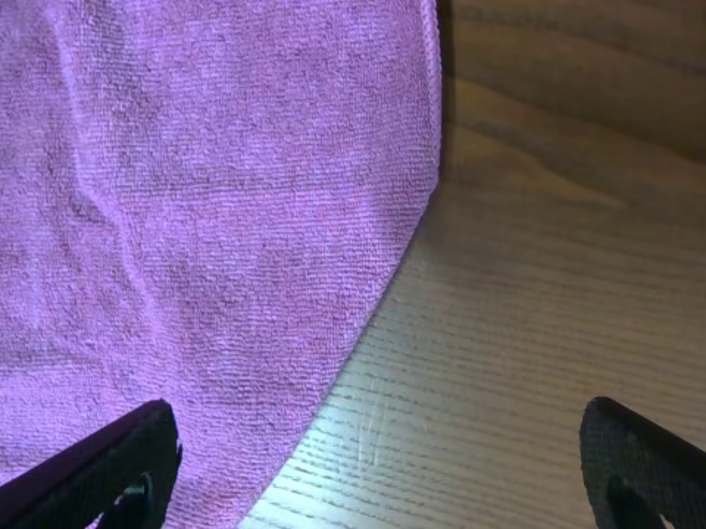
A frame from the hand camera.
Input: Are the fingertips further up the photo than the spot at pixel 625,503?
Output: Yes
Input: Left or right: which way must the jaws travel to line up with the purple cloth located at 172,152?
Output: Left
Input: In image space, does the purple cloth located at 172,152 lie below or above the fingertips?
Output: Above
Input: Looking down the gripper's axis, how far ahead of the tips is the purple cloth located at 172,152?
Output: 108mm
